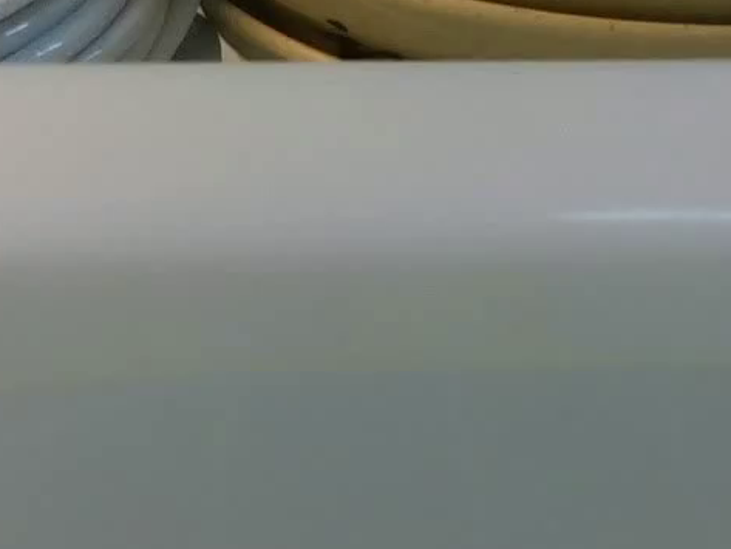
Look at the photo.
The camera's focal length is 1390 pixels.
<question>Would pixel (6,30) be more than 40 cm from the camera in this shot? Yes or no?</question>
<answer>no</answer>
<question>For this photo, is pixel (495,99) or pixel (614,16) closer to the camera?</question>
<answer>pixel (495,99)</answer>
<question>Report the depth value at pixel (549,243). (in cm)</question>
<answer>approximately 14.9 cm</answer>
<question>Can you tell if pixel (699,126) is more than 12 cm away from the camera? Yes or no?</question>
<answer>yes</answer>
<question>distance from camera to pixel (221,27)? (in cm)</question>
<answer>approximately 31.0 cm</answer>
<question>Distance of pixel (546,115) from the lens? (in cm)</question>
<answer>approximately 15.7 cm</answer>
